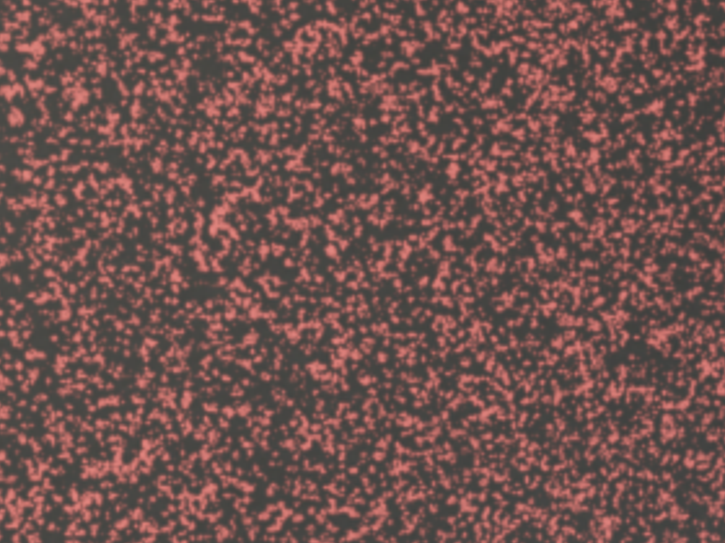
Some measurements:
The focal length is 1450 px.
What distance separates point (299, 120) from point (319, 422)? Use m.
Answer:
About 0.077 m
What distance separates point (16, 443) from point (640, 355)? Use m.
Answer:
About 0.161 m
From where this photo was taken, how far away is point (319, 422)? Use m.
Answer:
About 0.382 m
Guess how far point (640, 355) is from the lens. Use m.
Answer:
About 0.391 m
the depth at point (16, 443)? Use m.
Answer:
About 0.373 m
